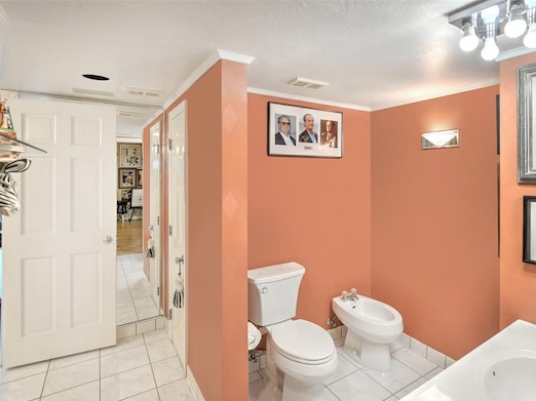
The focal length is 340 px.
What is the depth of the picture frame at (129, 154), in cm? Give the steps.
Edge pixels: (129, 143), (129, 168)
Real span ≈ 22.3 cm
Span in the image = 168 - 143 = 25 px
Depth = focal length × real span / span in the image = 340 × 22.3 / 25 = 303.3 cm
